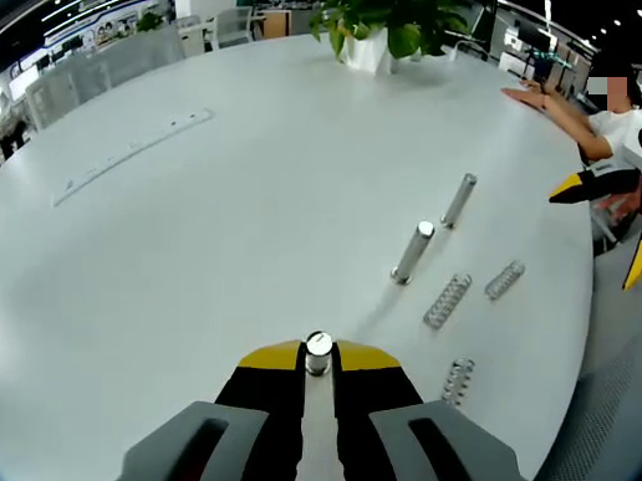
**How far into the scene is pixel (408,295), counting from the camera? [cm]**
around 18.9 cm

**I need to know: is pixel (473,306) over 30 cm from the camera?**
nope

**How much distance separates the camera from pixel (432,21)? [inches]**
around 15.4 in

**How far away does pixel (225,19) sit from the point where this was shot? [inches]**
around 76.0 in

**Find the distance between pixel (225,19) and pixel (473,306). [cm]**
around 318.1 cm

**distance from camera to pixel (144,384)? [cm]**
around 13.1 cm

